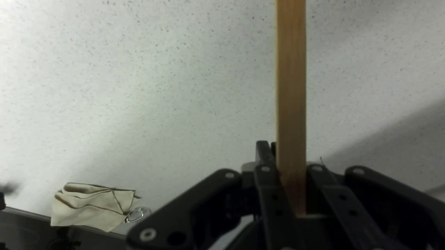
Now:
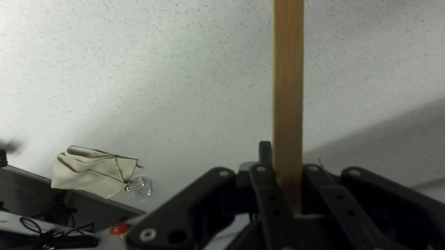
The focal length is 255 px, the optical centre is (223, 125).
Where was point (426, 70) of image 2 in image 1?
[405, 83]
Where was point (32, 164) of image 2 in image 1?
[30, 204]
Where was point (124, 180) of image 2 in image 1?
[123, 212]
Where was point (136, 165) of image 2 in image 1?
[134, 196]
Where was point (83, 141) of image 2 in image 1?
[79, 178]
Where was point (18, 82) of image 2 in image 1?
[11, 127]
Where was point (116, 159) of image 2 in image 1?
[113, 192]
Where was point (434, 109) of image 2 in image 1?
[420, 118]
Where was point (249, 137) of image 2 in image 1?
[243, 159]
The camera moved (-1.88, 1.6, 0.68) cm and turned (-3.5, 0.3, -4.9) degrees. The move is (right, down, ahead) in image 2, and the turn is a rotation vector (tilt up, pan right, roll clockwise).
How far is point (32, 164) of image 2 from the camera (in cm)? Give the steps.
Same point in image 1: (30, 204)
Lens distortion: small
Corrected for the turn = (30, 204) rotated by (3.5, -0.3, 4.9) degrees = (25, 171)
Disparity in x = 25 - 32 = -7 px, too small to triangulate
Depth: about 55.9 cm
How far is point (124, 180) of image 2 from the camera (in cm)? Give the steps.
Same point in image 1: (123, 212)
Lens distortion: small
Corrected for the turn = (123, 212) rotated by (3.5, -0.3, 4.9) degrees = (117, 186)
Disparity in x = 117 - 124 = -7 px, too small to triangulate
Depth: about 60.3 cm
